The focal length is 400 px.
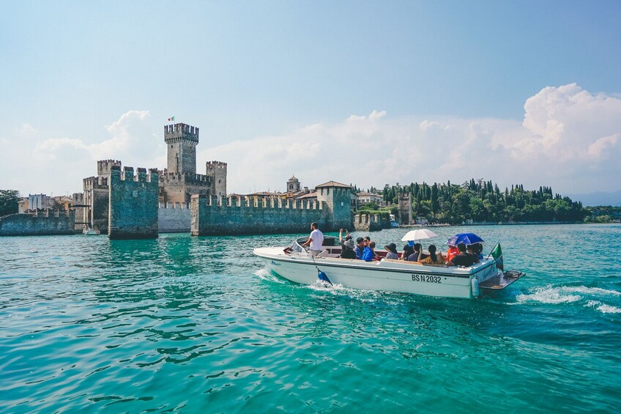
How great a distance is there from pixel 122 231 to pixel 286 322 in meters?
30.7

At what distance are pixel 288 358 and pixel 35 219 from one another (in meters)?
51.4

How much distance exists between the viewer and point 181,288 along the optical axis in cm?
1166

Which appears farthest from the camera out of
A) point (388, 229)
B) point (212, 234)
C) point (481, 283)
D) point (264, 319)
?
point (388, 229)

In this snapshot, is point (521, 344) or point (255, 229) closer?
point (521, 344)

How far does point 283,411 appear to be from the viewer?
4.43 metres

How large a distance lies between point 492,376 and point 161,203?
4609 cm

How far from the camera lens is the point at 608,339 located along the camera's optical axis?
22.4 feet

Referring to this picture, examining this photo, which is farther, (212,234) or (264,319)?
(212,234)

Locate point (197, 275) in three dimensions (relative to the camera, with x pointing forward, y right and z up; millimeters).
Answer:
(14047, -3989, -2427)

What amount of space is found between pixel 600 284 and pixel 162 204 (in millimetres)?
42801

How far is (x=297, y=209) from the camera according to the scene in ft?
167

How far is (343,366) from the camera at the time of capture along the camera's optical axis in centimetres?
571

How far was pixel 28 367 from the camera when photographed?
5.70 m

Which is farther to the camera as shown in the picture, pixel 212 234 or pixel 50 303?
pixel 212 234

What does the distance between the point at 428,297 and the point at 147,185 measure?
3168 cm

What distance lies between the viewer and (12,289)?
11.5 metres

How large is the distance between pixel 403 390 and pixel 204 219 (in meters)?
37.7

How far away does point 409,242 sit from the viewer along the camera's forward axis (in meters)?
11.8

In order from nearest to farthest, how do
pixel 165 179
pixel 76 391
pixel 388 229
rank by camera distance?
pixel 76 391, pixel 165 179, pixel 388 229

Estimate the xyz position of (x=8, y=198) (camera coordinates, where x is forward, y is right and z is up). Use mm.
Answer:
(57062, -43261, 1154)

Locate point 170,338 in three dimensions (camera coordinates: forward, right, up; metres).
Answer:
(6.89, -2.43, -2.28)

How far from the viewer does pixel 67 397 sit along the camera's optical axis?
4742 mm
